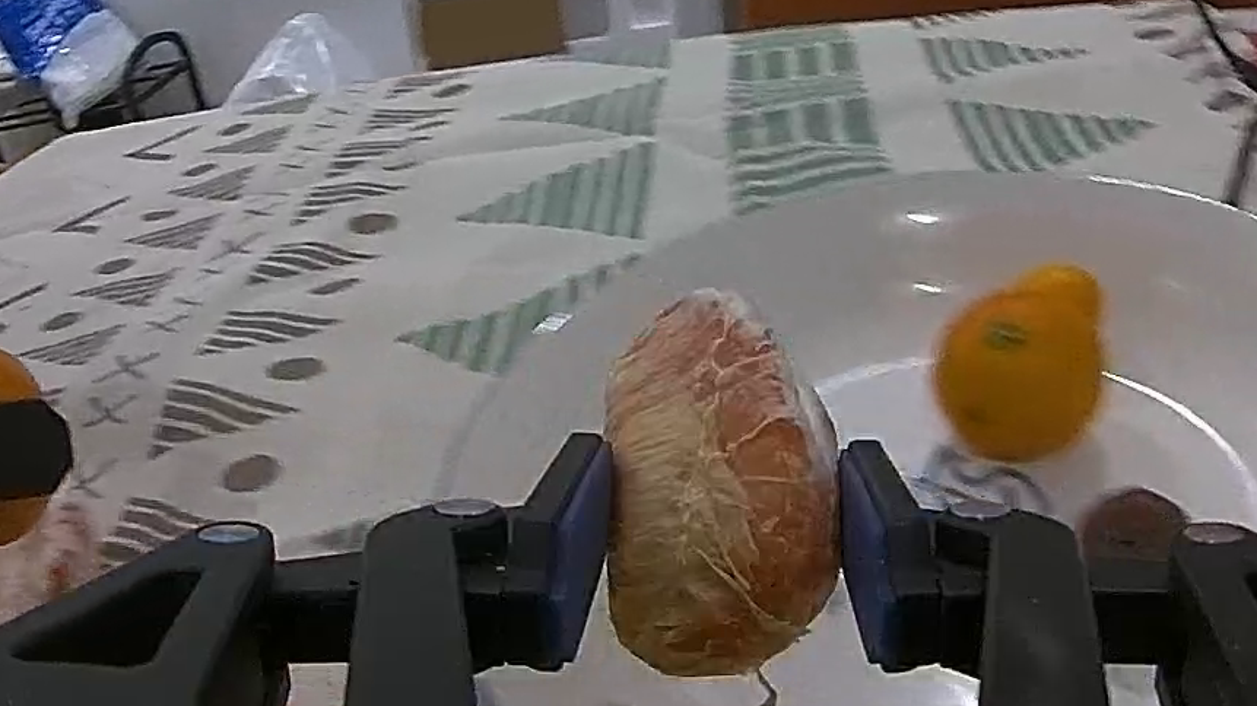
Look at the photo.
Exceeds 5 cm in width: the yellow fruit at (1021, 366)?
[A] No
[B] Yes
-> A
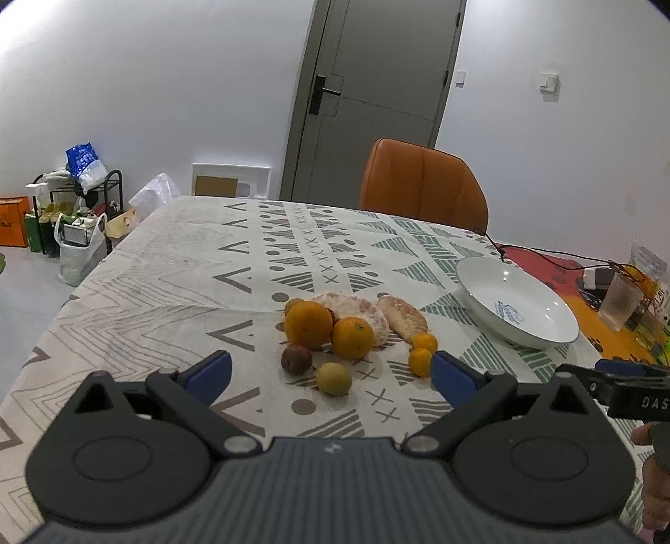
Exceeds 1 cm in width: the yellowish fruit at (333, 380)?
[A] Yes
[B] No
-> A
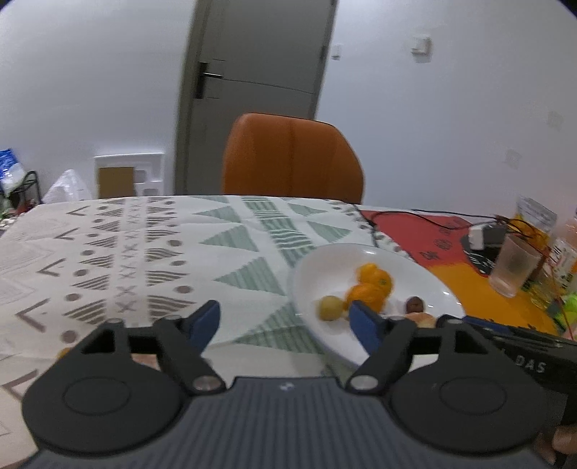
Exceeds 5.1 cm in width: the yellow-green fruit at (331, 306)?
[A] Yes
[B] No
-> B
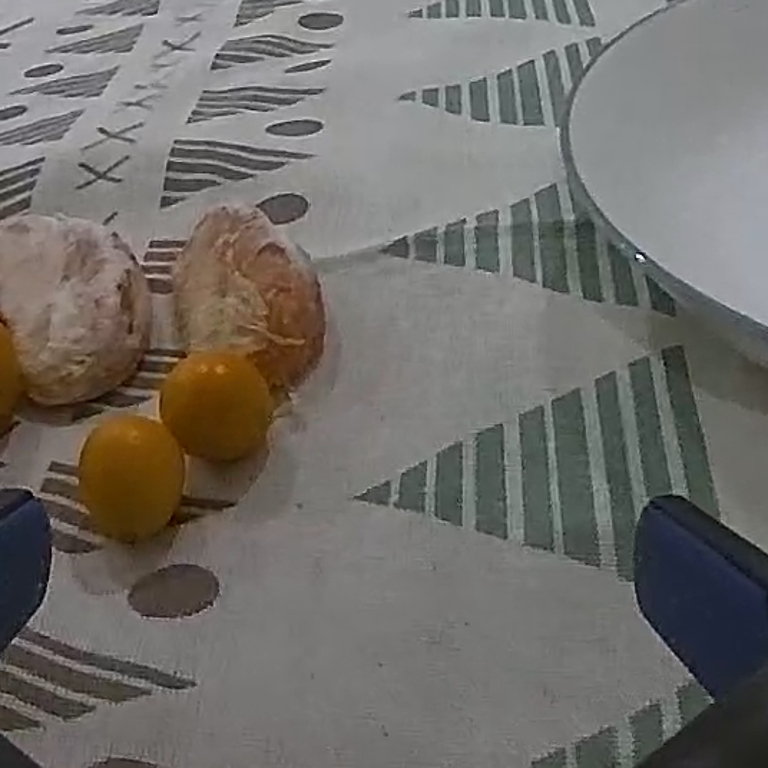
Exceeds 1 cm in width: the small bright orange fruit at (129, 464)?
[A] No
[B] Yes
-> B
